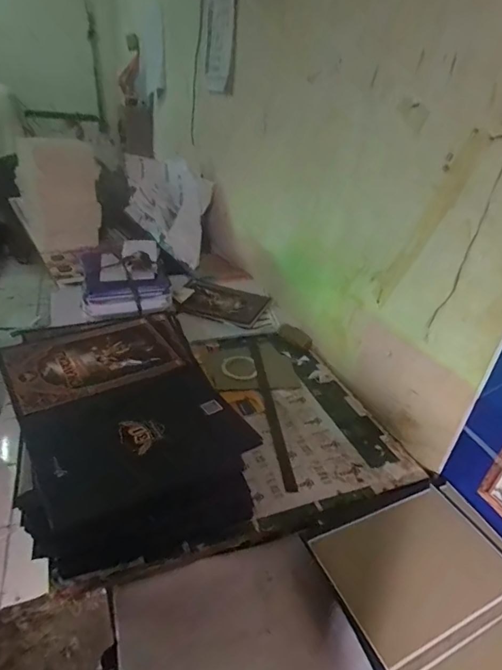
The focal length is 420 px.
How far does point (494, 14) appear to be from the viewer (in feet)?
2.096

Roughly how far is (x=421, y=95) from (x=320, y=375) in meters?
0.658

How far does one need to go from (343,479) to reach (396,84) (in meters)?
0.779

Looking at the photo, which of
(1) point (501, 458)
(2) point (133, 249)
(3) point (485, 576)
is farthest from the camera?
(2) point (133, 249)

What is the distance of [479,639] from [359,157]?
36.99 inches

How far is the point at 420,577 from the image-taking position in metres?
0.661

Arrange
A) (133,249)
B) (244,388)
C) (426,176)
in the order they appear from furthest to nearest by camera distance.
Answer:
(133,249) > (244,388) > (426,176)

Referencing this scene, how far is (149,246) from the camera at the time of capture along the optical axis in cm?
140.0

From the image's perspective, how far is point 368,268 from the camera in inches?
38.36

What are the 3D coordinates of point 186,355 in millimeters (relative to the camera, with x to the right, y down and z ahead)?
(-128, 40, 836)

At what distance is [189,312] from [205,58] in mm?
1151

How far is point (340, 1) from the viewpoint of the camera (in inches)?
38.16

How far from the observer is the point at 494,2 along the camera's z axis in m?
0.635

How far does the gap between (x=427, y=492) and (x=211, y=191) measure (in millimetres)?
1414

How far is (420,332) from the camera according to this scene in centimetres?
84.8

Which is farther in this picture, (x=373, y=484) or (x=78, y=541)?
(x=373, y=484)

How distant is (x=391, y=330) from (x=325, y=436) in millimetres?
276

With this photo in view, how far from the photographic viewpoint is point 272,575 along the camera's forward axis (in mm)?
706

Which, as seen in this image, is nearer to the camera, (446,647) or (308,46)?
(446,647)

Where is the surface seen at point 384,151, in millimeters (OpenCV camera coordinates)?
(285, -389, 905)

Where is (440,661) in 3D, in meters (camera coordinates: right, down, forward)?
(0.251, 0.432, 0.557)

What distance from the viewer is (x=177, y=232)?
169.7 centimetres

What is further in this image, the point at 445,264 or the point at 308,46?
the point at 308,46
